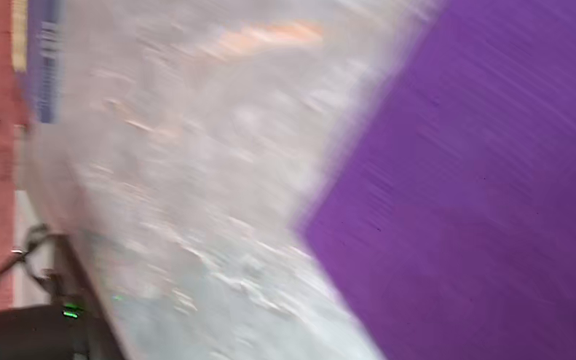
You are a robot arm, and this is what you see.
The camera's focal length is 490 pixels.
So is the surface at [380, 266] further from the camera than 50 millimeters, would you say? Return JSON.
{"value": true}

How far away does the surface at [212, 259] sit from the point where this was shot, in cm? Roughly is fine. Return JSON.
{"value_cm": 21}

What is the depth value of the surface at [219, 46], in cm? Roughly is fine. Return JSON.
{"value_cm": 20}

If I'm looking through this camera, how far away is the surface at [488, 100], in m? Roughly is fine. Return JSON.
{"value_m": 0.11}

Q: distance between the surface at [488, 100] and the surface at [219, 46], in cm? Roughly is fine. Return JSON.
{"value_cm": 12}

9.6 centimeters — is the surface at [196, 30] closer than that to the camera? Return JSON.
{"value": false}

